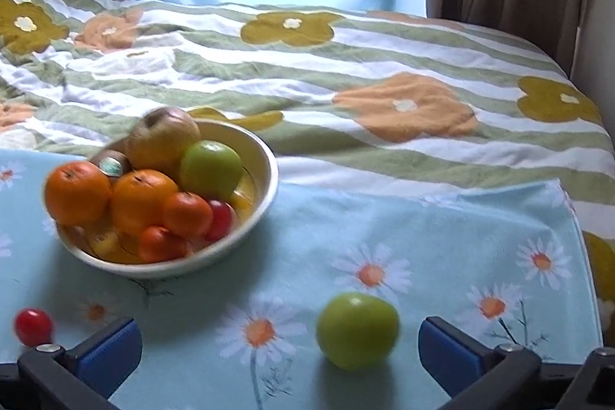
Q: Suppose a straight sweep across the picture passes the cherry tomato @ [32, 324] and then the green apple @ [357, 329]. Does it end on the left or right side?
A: Right
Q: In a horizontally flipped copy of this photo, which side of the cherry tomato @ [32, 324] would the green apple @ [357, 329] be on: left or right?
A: Left
